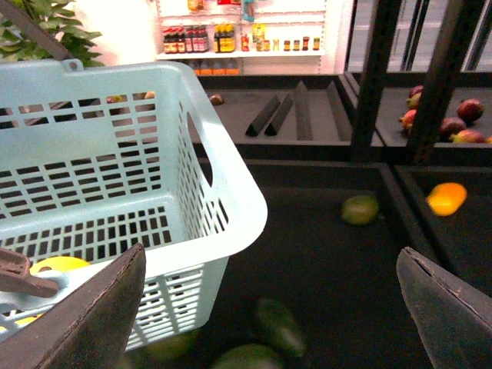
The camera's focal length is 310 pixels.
After rotating the picture half a turn, is the orange fruit @ column 446, row 197 on the left or right of the green fruit @ column 360, row 210?
Left.

Is pulling the orange fruit @ column 446, row 197 to the right in the photo a way to move it away from the green fruit @ column 360, row 210?
Yes.

